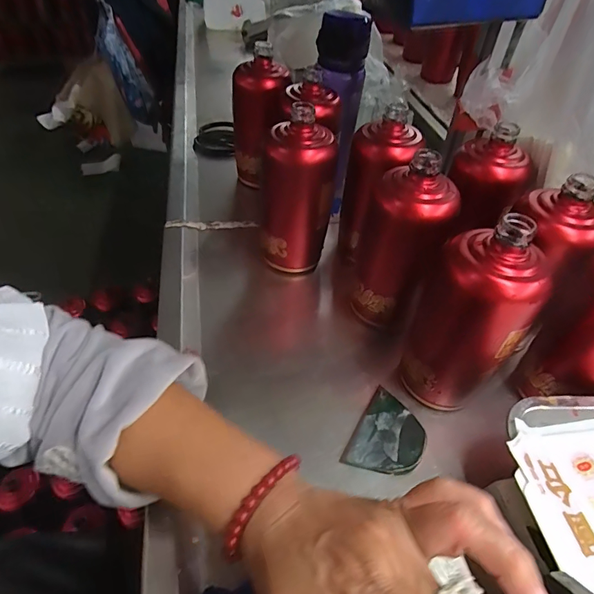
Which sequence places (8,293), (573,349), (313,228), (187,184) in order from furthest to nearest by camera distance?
(187,184) > (313,228) > (573,349) > (8,293)

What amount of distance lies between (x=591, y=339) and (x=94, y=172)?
208.7cm

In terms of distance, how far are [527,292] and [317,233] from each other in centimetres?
24.3

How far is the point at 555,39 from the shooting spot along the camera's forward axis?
1.301 feet

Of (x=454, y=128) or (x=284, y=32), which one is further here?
(x=284, y=32)

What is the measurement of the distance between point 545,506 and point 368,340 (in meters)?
0.239

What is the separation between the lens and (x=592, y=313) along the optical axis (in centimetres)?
34.0

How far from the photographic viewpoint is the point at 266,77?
1.822ft

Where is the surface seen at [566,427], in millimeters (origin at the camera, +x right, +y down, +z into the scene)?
(219, 106, 335)

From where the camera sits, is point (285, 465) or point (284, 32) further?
point (284, 32)

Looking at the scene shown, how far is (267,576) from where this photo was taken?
0.632ft

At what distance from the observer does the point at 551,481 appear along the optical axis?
0.287 m

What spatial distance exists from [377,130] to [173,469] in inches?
15.40

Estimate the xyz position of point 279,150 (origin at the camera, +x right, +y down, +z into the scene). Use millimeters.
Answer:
(-18, -153, 433)

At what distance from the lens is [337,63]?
55.7cm

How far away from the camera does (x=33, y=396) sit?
0.258 meters

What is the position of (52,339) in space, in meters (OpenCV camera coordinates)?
(-0.164, 0.029, 0.277)

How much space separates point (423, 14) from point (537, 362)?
33.5 centimetres

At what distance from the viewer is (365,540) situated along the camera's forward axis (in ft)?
0.602

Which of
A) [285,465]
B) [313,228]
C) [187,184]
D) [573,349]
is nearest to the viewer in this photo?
[285,465]

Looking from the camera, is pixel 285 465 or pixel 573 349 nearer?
pixel 285 465

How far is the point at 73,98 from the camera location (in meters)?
1.182

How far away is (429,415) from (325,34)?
1.566ft
